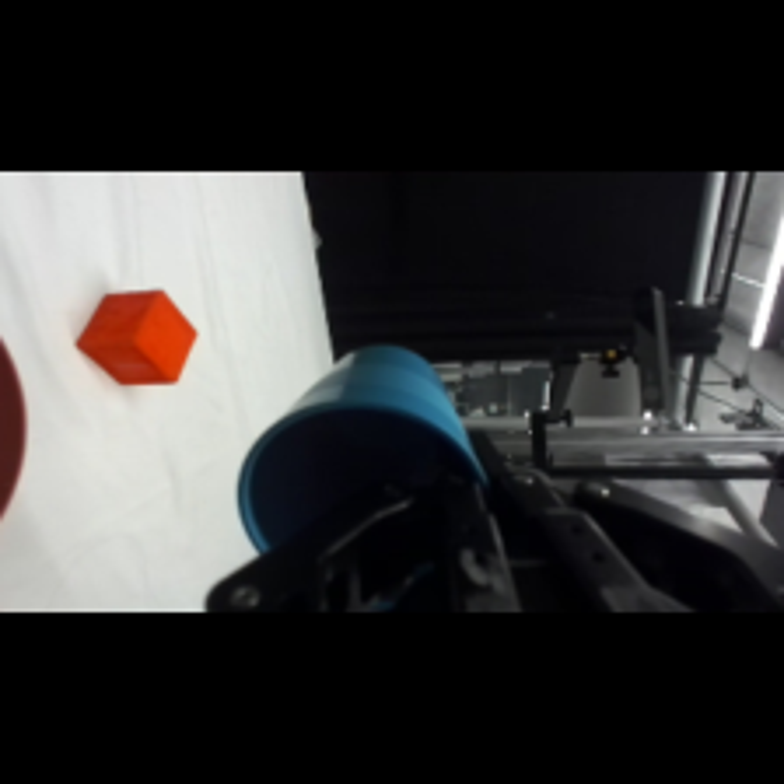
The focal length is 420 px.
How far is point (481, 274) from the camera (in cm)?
156.7
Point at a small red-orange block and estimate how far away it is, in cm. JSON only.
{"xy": [138, 337], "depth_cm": 31.2}
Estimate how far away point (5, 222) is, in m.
0.272
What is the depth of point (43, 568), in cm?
29.1
